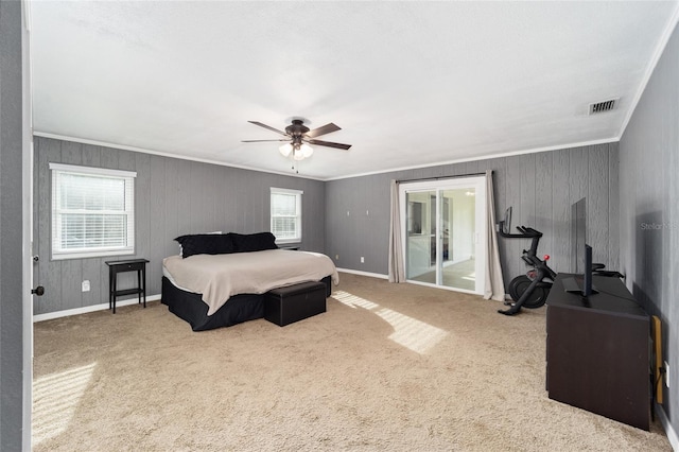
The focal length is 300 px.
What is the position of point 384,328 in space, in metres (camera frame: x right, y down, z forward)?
(0.54, 1.23, 3.62)

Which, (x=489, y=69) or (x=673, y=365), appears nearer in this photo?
(x=673, y=365)

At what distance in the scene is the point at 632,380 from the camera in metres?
1.95

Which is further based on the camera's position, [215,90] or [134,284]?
[134,284]

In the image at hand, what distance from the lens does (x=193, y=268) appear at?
3.92m

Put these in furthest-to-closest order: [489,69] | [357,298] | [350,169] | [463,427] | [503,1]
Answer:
[350,169]
[357,298]
[489,69]
[463,427]
[503,1]

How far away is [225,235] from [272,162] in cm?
160

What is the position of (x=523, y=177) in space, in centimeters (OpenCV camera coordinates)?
(296, -78, 484)

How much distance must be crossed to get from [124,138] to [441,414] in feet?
16.1

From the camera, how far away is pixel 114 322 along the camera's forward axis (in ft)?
12.6

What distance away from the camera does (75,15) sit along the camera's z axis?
1.73m

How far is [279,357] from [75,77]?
116 inches

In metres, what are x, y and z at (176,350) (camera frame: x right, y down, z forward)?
(-1.62, 1.24, 3.00)

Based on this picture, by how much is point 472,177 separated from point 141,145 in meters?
5.39

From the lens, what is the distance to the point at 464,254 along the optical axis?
5926mm

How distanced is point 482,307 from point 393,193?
2.80 metres

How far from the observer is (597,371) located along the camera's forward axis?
81.3 inches

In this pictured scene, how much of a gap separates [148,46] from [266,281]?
8.95ft

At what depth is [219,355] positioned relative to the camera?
9.45ft

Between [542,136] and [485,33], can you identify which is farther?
[542,136]

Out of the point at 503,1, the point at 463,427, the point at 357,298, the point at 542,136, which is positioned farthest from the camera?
the point at 357,298

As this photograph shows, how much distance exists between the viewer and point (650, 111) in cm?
236

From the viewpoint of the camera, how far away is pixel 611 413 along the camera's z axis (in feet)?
6.60
